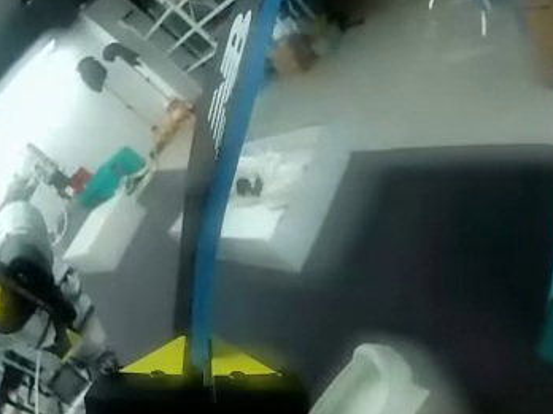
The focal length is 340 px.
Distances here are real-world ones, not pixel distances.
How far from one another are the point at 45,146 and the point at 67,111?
0.583 m

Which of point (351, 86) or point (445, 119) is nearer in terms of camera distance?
point (445, 119)

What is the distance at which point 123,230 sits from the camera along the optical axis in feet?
4.127

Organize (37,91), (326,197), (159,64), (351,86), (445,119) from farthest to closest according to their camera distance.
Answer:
(159,64) → (37,91) → (351,86) → (445,119) → (326,197)

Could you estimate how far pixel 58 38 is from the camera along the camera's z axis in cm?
359.7

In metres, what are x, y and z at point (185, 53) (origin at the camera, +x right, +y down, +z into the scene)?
(-1.297, -2.372, 4.605)

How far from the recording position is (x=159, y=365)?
9.0 cm

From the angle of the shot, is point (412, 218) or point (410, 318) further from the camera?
point (412, 218)

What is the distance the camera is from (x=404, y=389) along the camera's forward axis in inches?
11.99

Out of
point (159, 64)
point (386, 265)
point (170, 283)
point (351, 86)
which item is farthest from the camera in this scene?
point (159, 64)

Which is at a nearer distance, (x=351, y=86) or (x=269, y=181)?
(x=269, y=181)

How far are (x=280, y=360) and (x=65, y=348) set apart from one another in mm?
329

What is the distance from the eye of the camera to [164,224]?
3.722 ft

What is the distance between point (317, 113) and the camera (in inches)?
104.37

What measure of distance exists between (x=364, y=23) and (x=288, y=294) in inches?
136.15

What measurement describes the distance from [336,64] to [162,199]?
237.7 cm

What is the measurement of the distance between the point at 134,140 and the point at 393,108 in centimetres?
369.0

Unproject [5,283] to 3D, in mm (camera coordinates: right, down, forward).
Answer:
(-280, 82, 261)

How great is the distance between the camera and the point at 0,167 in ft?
10.506

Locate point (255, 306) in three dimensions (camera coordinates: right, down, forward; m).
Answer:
(-0.036, 0.187, 0.608)

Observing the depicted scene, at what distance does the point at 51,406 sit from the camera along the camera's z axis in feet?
7.308

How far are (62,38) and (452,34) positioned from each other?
475.9 cm

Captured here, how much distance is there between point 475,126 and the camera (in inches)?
59.39
